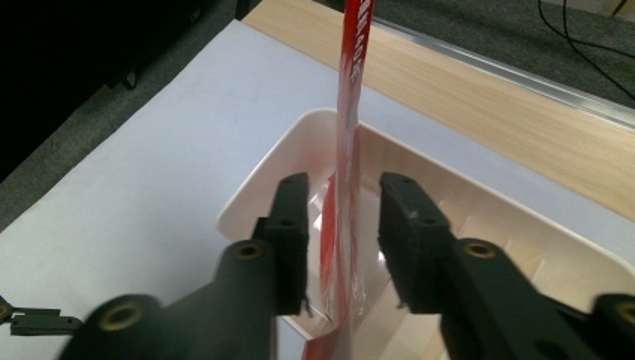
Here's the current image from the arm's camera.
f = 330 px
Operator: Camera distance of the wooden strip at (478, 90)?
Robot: 0.371m
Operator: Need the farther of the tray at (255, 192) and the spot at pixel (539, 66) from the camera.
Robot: The spot at pixel (539, 66)
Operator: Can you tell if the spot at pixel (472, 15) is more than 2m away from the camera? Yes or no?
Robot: No
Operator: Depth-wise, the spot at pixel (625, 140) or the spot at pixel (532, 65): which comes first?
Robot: The spot at pixel (625, 140)
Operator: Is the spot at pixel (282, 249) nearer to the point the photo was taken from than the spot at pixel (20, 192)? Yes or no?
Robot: Yes
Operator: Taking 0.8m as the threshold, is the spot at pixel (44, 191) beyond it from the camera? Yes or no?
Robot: Yes
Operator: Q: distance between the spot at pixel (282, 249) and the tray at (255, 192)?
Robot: 0.175m
